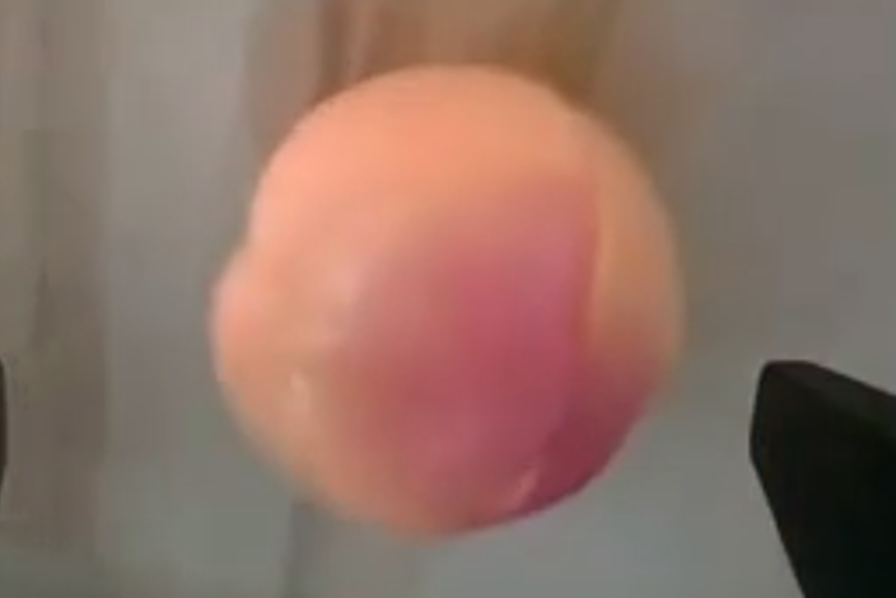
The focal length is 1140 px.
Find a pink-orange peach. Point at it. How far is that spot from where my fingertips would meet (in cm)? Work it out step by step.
Where the fingertips would meet: at (387, 408), depth: about 11.0 cm
Pink-orange peach: at (449, 288), depth: about 12.4 cm
Ahead = object depth - fingertip depth = 12.4 - 11.0 = 1.4 cm
Right of the fingertips: about 0.8 cm
Down from the fingertips: about -1.1 cm
Distance = sqrt(ahead^2 + right^2 + down^2) = sqrt(1.4^2 + 0.8^2 + (-1.1)^2) = 2.0 cm
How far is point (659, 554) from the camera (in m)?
0.20
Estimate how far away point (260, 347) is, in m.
0.14
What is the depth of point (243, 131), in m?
0.16
